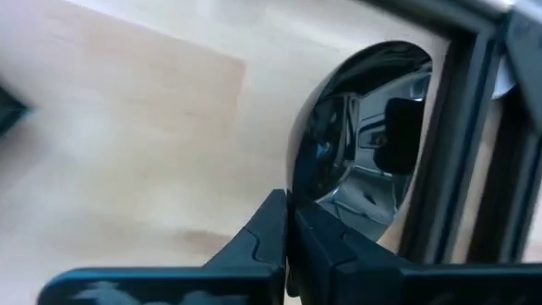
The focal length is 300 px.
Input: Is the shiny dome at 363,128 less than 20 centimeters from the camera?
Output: Yes.
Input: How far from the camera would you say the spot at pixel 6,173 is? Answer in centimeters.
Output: That's 12.9 centimeters.
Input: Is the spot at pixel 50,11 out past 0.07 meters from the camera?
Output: Yes.
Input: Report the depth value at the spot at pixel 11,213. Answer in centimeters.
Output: 13.0 centimeters.
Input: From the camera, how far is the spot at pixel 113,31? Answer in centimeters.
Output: 13.8 centimeters, roughly.
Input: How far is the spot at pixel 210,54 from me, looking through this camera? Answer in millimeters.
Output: The camera is 150 millimeters from the spot at pixel 210,54.
